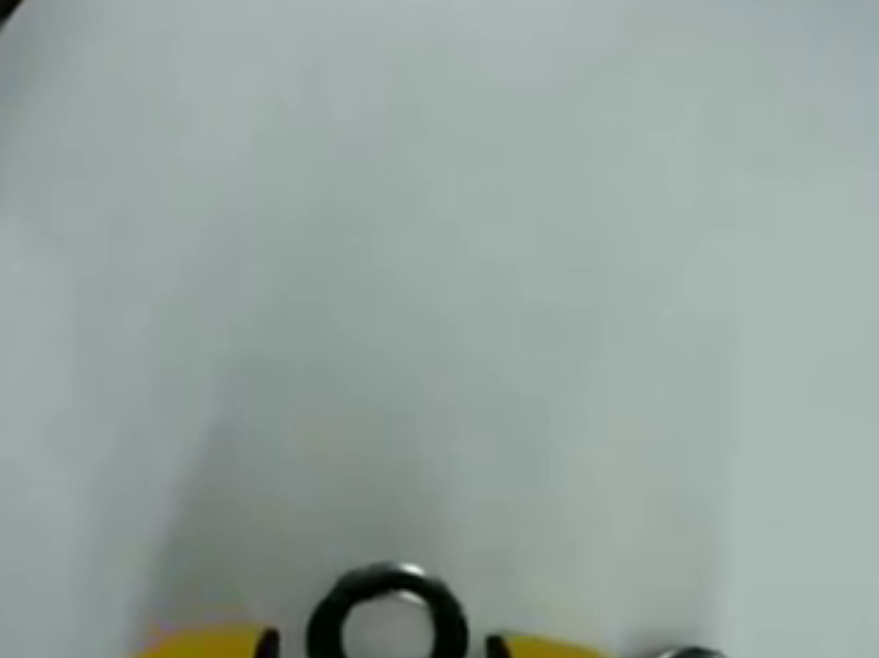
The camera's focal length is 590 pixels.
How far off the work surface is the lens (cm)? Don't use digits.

Thirteen centimetres

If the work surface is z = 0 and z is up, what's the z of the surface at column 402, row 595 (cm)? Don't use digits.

Zero centimetres

